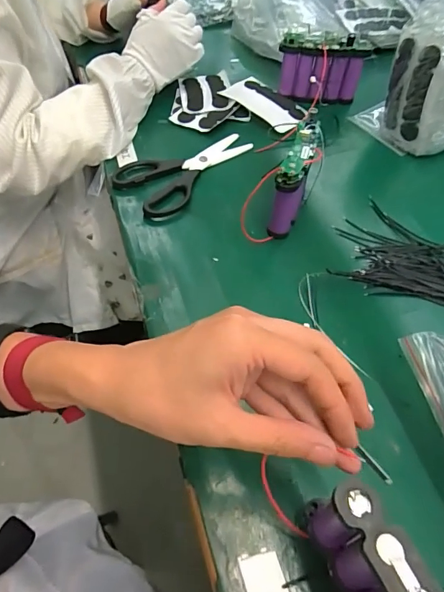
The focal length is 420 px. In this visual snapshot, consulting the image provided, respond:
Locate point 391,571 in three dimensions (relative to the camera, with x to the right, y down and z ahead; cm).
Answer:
(7.7, 12.7, 22.3)

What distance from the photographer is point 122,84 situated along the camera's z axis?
1.732ft

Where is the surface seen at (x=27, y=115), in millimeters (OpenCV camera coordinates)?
(-237, -220, 466)

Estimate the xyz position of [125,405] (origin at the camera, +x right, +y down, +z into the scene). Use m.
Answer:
(-0.056, 0.061, 0.239)

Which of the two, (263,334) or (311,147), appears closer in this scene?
(263,334)

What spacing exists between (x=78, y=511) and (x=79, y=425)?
1.978 feet

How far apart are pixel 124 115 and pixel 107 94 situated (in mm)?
36

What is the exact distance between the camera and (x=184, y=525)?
1.003 metres

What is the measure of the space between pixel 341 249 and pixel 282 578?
0.994 ft

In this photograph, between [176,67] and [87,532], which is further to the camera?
[176,67]

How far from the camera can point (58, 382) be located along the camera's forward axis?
0.863ft

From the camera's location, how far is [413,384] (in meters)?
0.385

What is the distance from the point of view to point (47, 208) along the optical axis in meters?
0.696

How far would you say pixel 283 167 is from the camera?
1.312 ft

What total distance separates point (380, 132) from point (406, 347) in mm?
373

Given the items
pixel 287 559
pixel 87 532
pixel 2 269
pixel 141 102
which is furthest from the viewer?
pixel 2 269

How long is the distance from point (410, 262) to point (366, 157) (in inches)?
7.74

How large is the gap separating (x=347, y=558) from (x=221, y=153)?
0.448 meters

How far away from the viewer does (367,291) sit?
1.433ft

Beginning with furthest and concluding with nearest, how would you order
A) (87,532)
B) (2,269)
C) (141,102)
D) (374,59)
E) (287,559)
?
(374,59)
(2,269)
(141,102)
(87,532)
(287,559)

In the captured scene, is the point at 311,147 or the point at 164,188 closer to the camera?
the point at 311,147

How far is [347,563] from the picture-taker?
0.913 ft

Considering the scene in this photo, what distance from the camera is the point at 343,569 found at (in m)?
0.279
